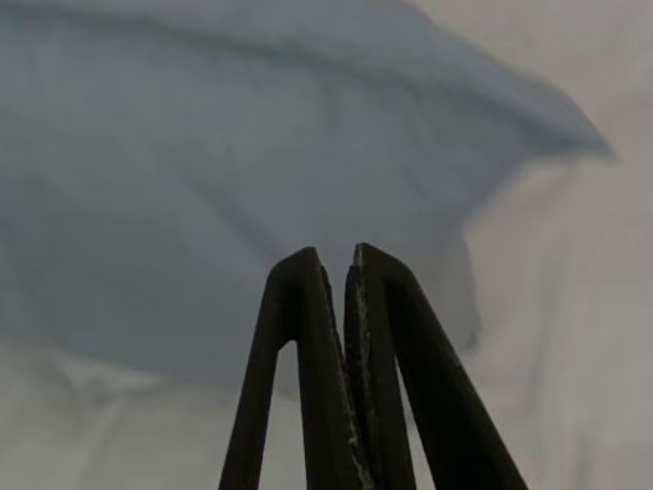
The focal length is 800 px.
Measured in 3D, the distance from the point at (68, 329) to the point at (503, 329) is 10.9 inches.
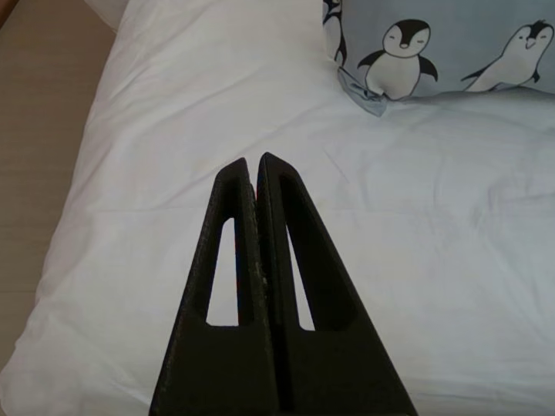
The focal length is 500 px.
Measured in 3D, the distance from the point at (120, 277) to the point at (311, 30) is 19.4 inches.
